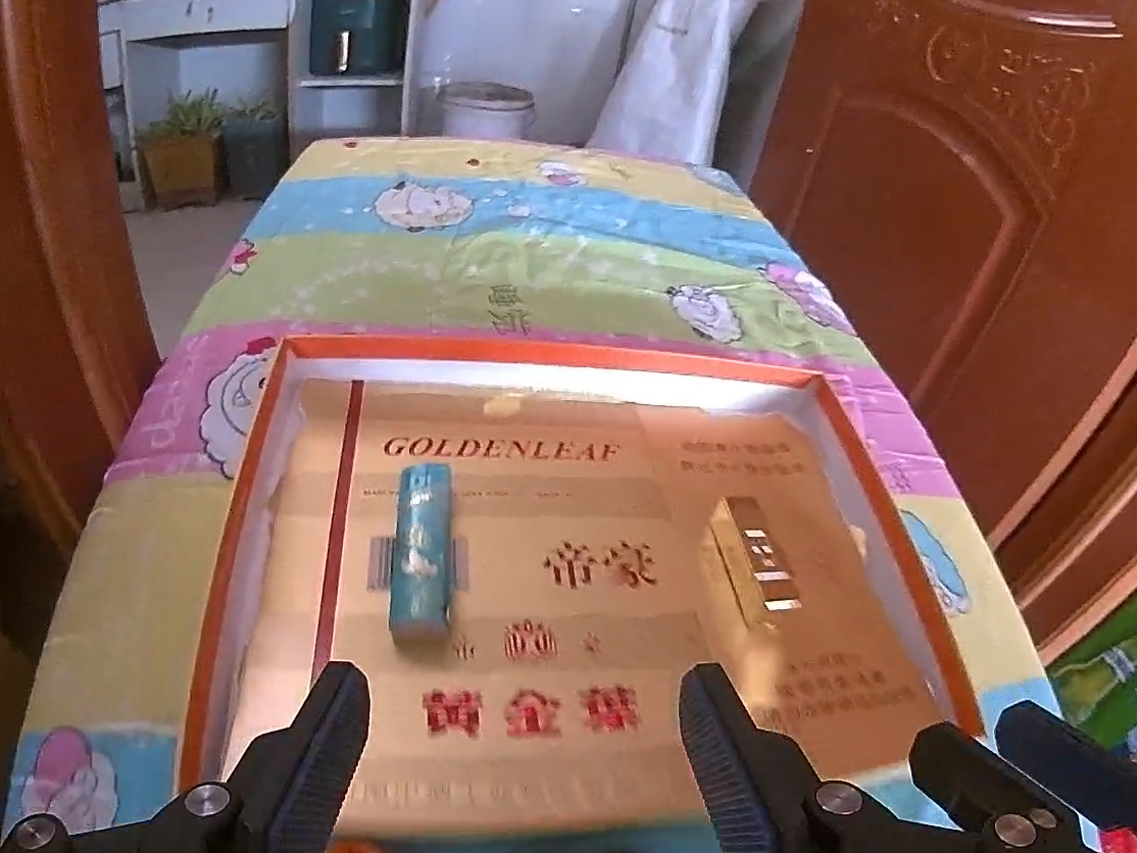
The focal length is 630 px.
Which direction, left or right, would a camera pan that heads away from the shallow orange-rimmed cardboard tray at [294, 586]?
right
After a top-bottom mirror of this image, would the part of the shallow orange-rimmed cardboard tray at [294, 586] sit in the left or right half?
left
